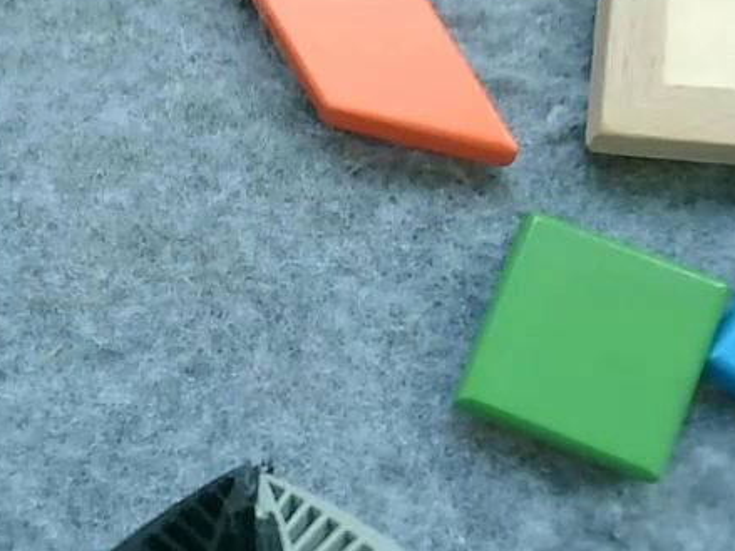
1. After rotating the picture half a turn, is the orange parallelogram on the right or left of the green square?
Right
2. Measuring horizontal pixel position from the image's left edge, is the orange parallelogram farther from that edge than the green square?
No
